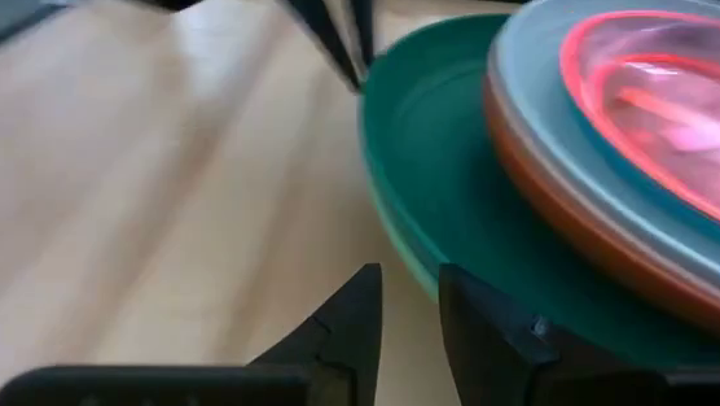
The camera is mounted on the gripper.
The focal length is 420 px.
Operator: Range to the spot at pixel column 697, row 204 (cm)? Reply in plain English.
Robot: The estimated depth of the spot at pixel column 697, row 204 from the camera is 12 centimetres.
Operator: What is the distance between the camera and the hot pink plate at pixel column 677, row 101 (cm)? Reply in plain English.
Robot: Seen from the camera, the hot pink plate at pixel column 677, row 101 lies at a depth of 17 centimetres.
Operator: Let me know the depth of the spot at pixel column 317, row 114. Measure in cm. Reply in plain English.
Robot: Measured from the camera, the spot at pixel column 317, row 114 is 25 centimetres away.
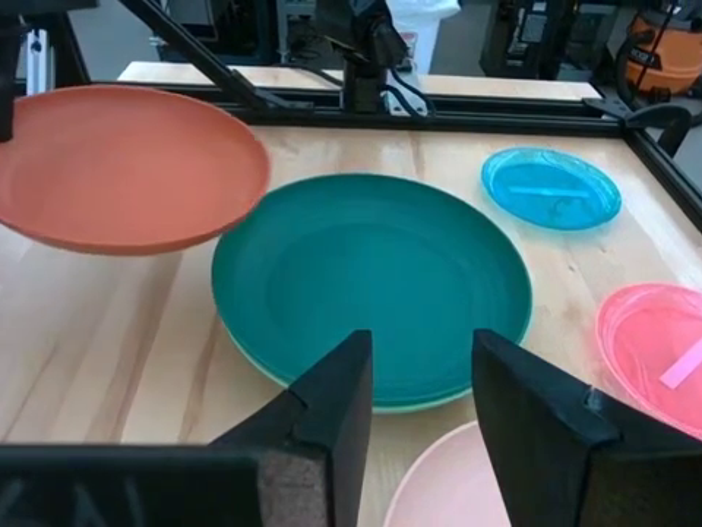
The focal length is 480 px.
Operator: Range to the dark green plate at pixel column 372, row 286 (cm)? Reply in plain English.
Robot: The estimated depth of the dark green plate at pixel column 372, row 286 from the camera is 39 centimetres.
Operator: What is the distance between the camera and the spot at pixel column 313, row 174 (cm)? Reply in plain English.
Robot: Seen from the camera, the spot at pixel column 313, row 174 lies at a depth of 53 centimetres.
Operator: Let me know the depth of the spot at pixel column 597, row 100. Measure in cm. Reply in plain English.
Robot: Measured from the camera, the spot at pixel column 597, row 100 is 66 centimetres away.
